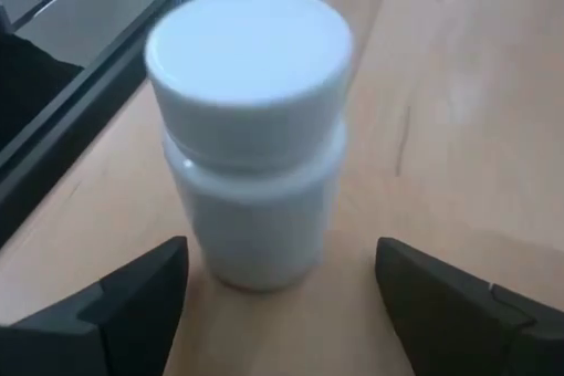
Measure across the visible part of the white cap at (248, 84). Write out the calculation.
Physical size ≈ 3.3 cm
Edges: (154, 84), (346, 84)
Apparent size = 346 − 154 = 192 px
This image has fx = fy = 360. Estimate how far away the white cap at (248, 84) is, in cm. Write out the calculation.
Distance = focal length × physical size / apparent size = 360 × 3.3 / 192 = 6.2 cm
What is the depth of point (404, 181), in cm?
13.0
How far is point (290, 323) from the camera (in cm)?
10.4
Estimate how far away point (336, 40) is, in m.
0.061
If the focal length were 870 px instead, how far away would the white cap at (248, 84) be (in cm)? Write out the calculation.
Distance = focal length × physical size / apparent size = 870 × 3.3 / 192 = 15.0 cm
